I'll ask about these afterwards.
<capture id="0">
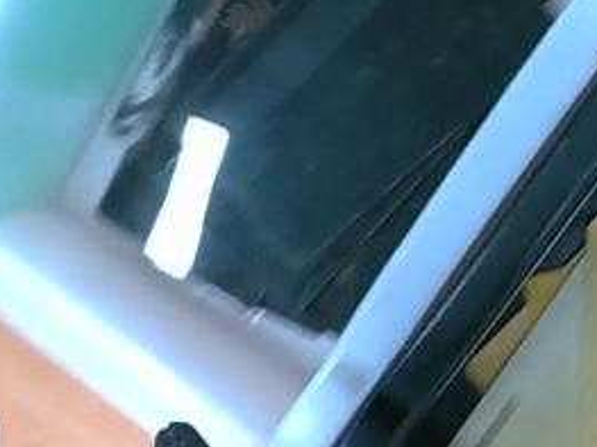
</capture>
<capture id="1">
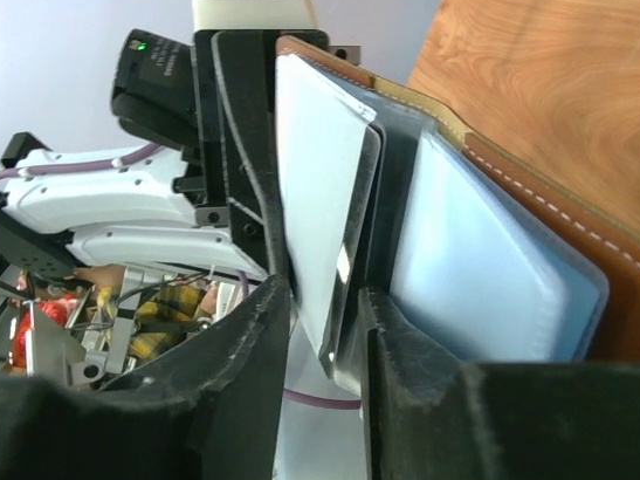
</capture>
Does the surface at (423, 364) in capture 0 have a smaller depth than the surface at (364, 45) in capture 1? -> Yes
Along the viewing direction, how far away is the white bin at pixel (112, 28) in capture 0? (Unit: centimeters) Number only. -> 25.3
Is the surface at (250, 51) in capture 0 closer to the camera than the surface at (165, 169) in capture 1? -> Yes
